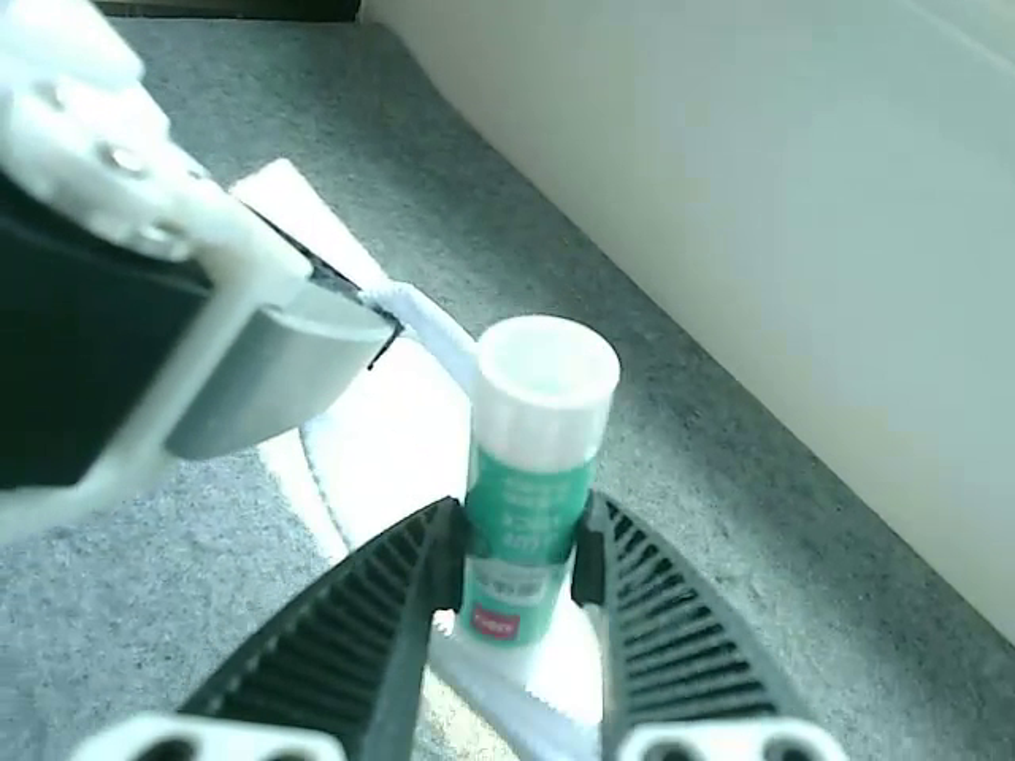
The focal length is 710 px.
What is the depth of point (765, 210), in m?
0.45
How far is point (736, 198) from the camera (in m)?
0.46
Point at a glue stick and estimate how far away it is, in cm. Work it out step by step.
Location: (547, 371)
Opposite edges: (470, 475), (589, 485)
Apparent size = sqrt((589 - 470)^2 + (485 - 475)^2) = 119 px
True size: about 2.0 cm
Distance from the camera = focal length * true size / apparent size = 710 * 2.0 / 119 = 11.9 cm
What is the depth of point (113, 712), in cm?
25.5
